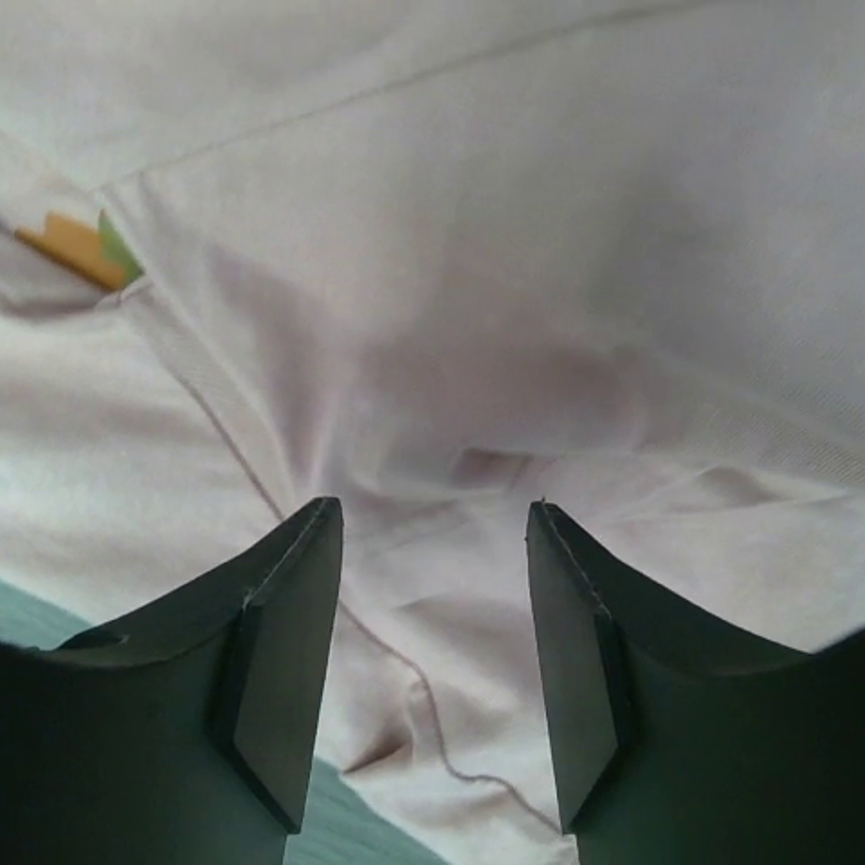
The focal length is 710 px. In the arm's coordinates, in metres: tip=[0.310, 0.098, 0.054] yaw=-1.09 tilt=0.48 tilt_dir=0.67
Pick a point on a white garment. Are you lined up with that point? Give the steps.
White garment: at (660, 269)
Spot straight below the gripper: (440, 477)
Gap right in the picture: about 0.044 m
Gap up in the picture: about 0.050 m
Picture right, in the arm's axes = (cos(yaw), sin(yaw)) = (cos(-1.09), sin(-1.09)) = (0.462, -0.887)
Picture up, in the arm's axes = (-sin(yaw), cos(yaw)) = (0.887, 0.462)
Move = gap right * picture right + gap up * picture up = 0.044 * (0.462, -0.887) + 0.050 * (0.887, 0.462) = (0.065, -0.016) m
Target = tip + move = (0.310, 0.098) + (0.065, -0.016) = (0.375, 0.082) m
Length of the move = sqrt(0.065^2 + (-0.016)^2) = 0.067 m
Lined up (within 0.02 m)? 0.067 >= 0.02, so no
